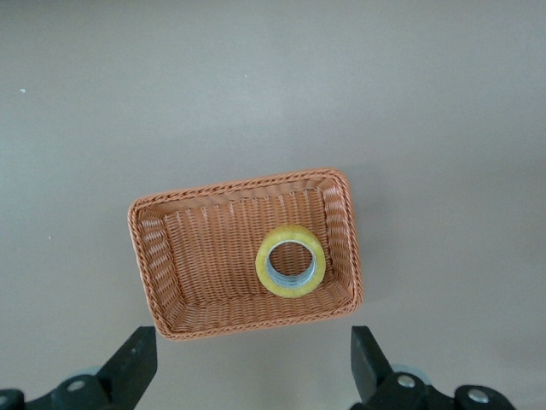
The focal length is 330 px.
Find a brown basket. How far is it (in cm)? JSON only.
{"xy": [198, 237], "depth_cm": 57.1}
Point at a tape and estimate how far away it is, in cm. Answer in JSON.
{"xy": [283, 285], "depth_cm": 53.6}
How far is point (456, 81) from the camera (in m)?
0.533
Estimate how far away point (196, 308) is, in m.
0.588
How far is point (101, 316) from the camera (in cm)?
59.4
